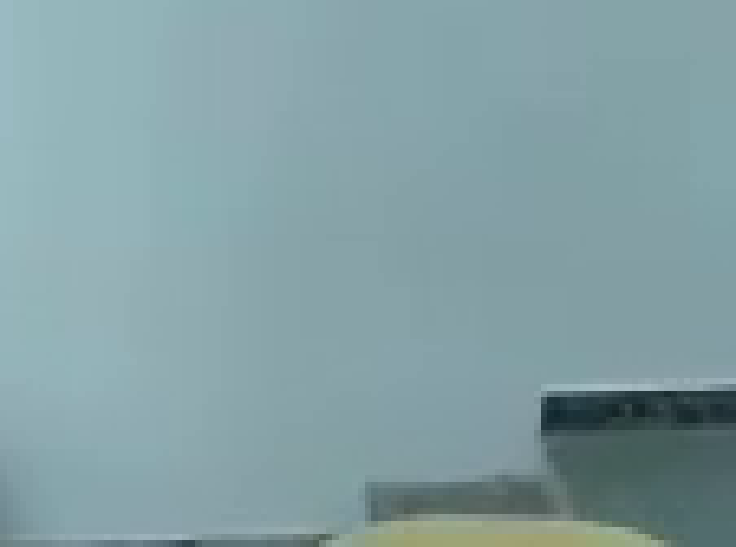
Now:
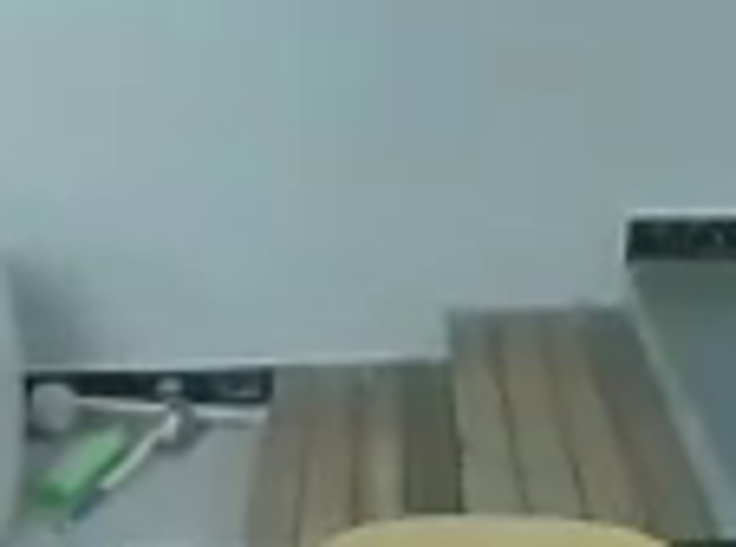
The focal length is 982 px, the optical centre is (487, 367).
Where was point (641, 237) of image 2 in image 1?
[554, 411]
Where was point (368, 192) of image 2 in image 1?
[289, 370]
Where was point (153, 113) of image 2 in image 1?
[79, 292]
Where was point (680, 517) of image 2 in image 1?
out of view
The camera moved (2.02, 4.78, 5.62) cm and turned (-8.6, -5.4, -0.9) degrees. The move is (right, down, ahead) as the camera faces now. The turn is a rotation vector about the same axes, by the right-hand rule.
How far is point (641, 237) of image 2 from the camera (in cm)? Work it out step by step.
Match in image 1: (554, 411)
Lens distortion: small
Corrected for the turn = (554, 411) rotated by (8.6, 5.4, 0.9) degrees = (649, 265)
Disparity in y = 265 - 237 = 28 px
Pixels from centre = 265 - 367 = -102 px
Depth = (focal length × move down - pixels from centre × move ahead) / disparity = (982 × 4.78 - (-102) × 5.62) / 28 = (4693.96 - (-573.24)) / 28 = 5267.2 / 28 = 188.1 cm
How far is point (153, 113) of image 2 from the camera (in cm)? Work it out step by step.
Match in image 1: (79, 292)
Lens distortion: too large to triangulate
Depth ≈ 167.3 cm
